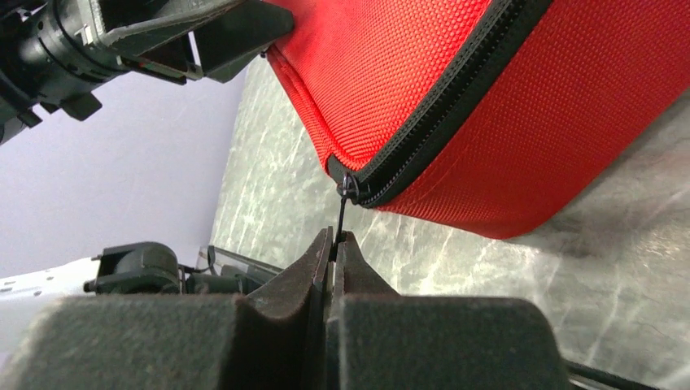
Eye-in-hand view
camera-nearest of the spot at 575,215 and the spot at 102,135 - The spot at 575,215.
distance between the spot at 300,17 and the spot at 407,24 - 4.7 inches.
the spot at 445,69 depth value - 3.7 inches.
3D distance between the spot at 215,241 and the spot at 102,135 - 10.2 inches.
farther target (the spot at 407,24, the spot at 569,357) - The spot at 569,357.
